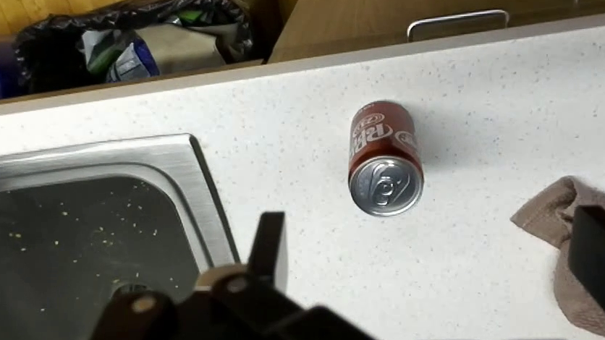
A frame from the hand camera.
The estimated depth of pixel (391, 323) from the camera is 59.2 centimeters.
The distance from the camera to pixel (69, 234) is 71.9 centimeters.
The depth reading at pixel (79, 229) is 71.1 centimeters.
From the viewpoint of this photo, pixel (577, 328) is 56.4 centimeters away.
